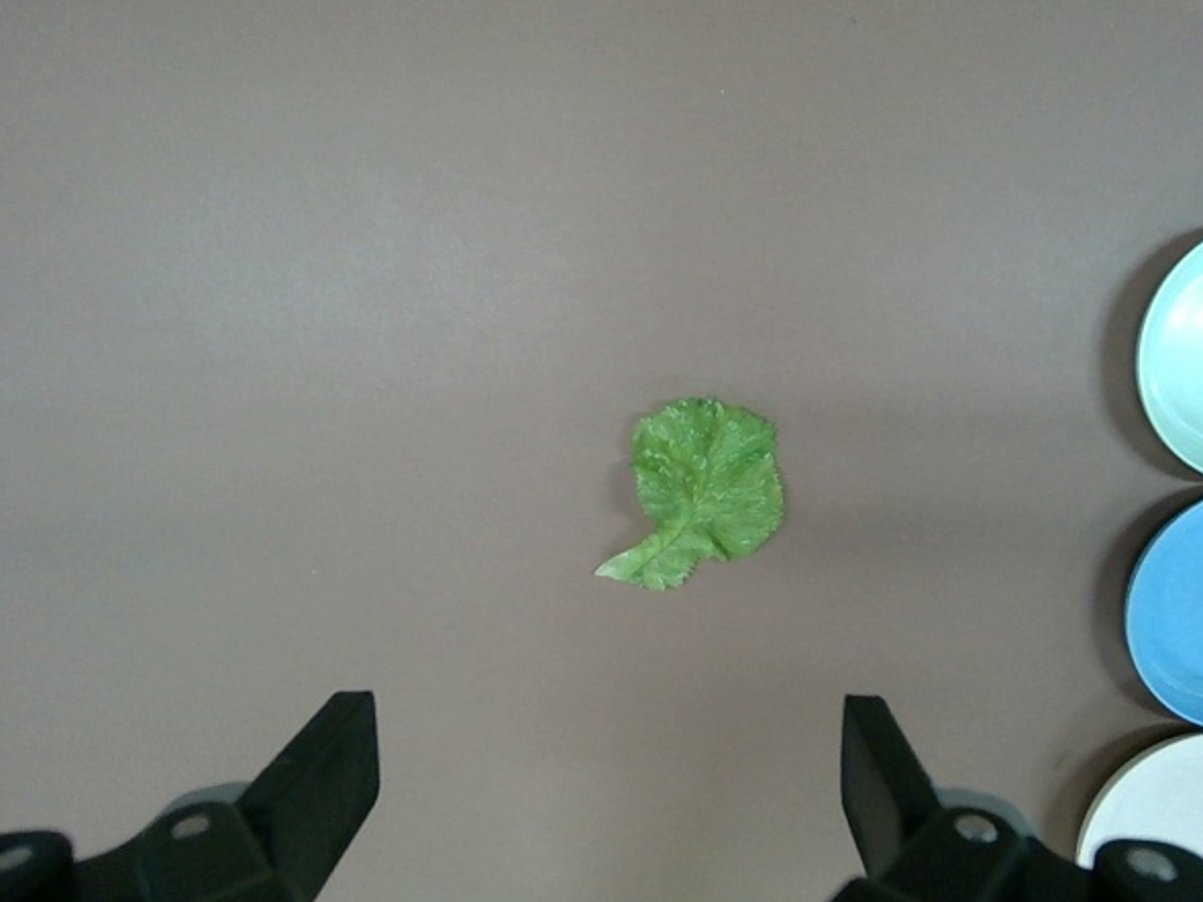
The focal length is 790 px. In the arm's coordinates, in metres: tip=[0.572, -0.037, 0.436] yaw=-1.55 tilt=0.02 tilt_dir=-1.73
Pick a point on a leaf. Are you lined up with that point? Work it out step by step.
Leaf: at (708, 484)
Where the gripper would land: (632, 471)
Gap right in the image ≈ 0.056 m
Gap up in the image ≈ -0.010 m
Image right, in the arm's axes = (cos(yaw), sin(yaw)) = (cos(-1.55), sin(-1.55)) = (0.021, -1.000)
Image up, in the arm's axes = (-sin(yaw), cos(yaw)) = (1.000, 0.021)
Move = gap right · image right + gap up · image up = 0.056 · (0.021, -1.000) + (-0.010) · (1.000, 0.021) = (-0.009, -0.056) m
Goal = tip + move = (0.572, -0.037) + (-0.009, -0.056) = (0.563, -0.093) m
Length of the move = √((-0.009)² + (-0.056)²) = 0.057 m
Lined up (within 0.02 m)? 0.057 ≥ 0.02, so no
